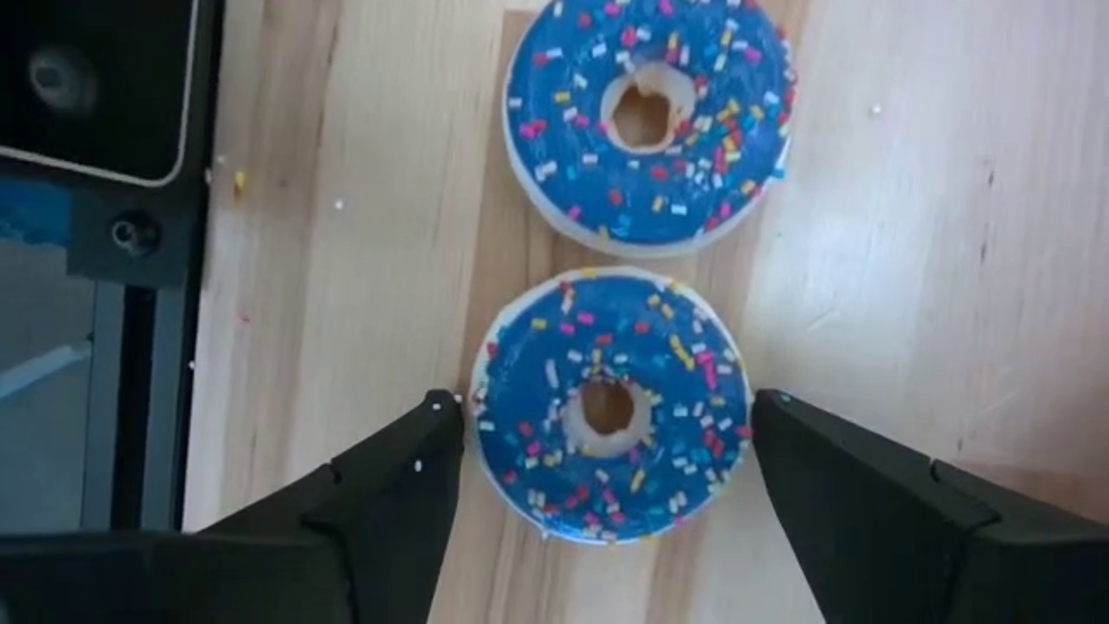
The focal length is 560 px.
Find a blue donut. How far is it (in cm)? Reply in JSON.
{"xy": [610, 326], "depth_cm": 9.2}
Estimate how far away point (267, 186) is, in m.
0.109
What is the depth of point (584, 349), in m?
0.092
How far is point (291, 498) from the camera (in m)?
0.065
